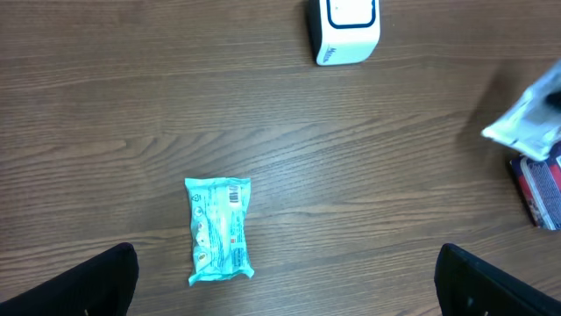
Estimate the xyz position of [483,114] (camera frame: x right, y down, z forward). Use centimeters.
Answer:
(34.8, -7.7, 48.8)

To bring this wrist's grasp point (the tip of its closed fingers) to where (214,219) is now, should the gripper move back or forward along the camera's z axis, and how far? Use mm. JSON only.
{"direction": "forward", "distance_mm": 261}

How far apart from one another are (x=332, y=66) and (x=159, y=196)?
0.321 m

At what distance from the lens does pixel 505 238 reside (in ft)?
1.478

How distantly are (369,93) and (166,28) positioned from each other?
12.77 inches

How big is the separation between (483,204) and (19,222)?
2.132 feet

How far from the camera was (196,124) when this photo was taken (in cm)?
39.7

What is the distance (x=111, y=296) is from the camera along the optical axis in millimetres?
84

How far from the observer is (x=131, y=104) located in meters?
0.387

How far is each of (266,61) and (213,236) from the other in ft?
0.867

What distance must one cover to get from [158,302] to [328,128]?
325 mm

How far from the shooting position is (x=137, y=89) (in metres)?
0.392

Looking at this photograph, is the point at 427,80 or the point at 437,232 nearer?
the point at 437,232

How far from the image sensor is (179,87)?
15.85 inches

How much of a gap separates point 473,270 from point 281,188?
0.331 meters

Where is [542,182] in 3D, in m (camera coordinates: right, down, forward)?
(0.392, 0.035, 0.424)

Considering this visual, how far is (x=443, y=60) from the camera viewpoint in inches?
19.44

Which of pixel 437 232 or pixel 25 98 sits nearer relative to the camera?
pixel 25 98

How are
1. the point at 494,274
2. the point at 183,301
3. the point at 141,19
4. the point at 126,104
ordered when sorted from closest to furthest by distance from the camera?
the point at 494,274
the point at 183,301
the point at 126,104
the point at 141,19

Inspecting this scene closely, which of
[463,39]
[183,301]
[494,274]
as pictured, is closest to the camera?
[494,274]

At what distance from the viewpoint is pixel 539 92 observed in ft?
1.238

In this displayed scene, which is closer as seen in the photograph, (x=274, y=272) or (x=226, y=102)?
(x=274, y=272)

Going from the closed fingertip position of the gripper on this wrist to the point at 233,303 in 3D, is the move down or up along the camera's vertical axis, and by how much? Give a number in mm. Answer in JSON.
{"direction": "down", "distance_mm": 151}

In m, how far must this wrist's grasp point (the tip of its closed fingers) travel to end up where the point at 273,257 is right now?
0.303

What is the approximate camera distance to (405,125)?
0.456 metres

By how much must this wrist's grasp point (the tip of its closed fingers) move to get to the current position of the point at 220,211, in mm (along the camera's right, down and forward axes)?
(-77, 33, 264)

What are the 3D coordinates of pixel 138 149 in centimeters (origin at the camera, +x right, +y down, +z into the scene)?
(-19.2, -1.2, 37.7)
